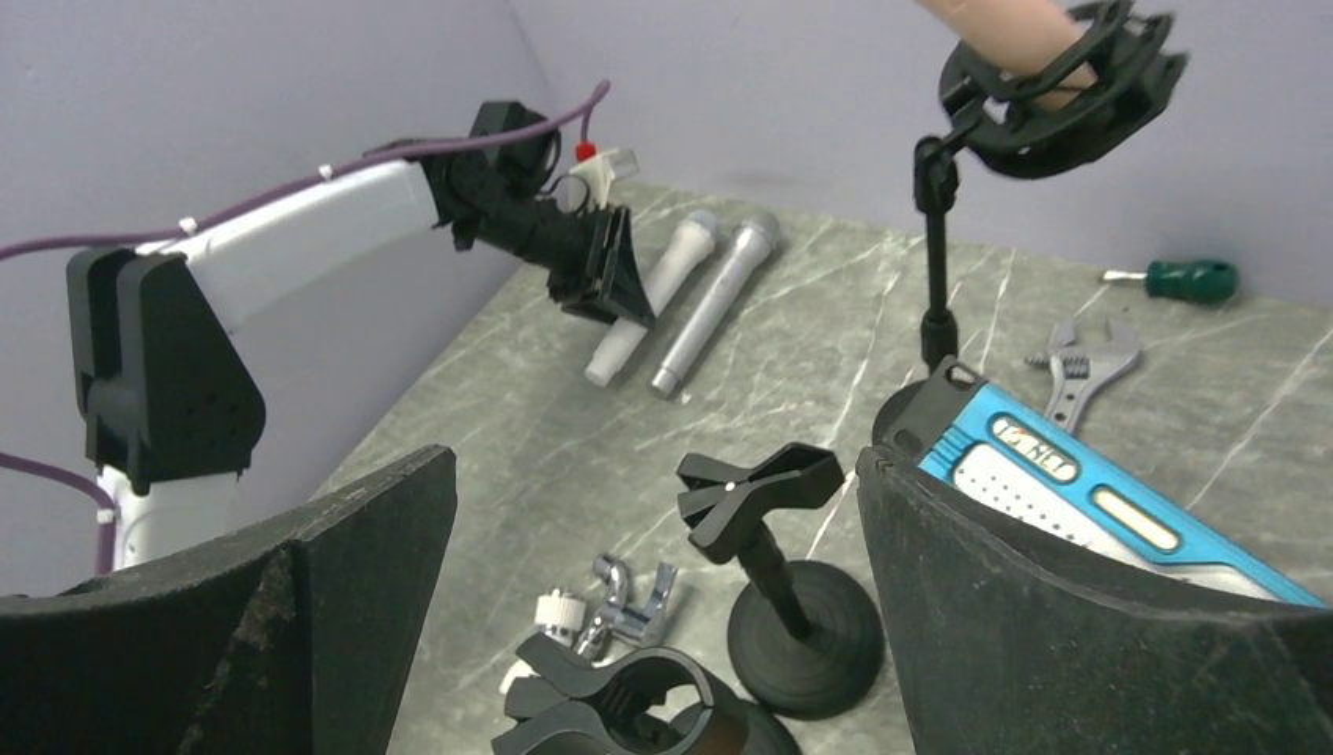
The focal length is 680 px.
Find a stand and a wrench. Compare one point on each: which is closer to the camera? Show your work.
Stand: pixel (807, 661), depth ≈ 46.1 cm
Wrench: pixel (1085, 365), depth ≈ 53.7 cm
Comparison: 46.1 < 53.7
Closer to the camera: stand
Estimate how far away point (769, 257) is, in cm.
74.0
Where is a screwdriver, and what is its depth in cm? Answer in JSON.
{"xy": [1201, 282], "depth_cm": 53.5}
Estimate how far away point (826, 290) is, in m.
0.687
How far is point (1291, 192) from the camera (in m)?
0.475
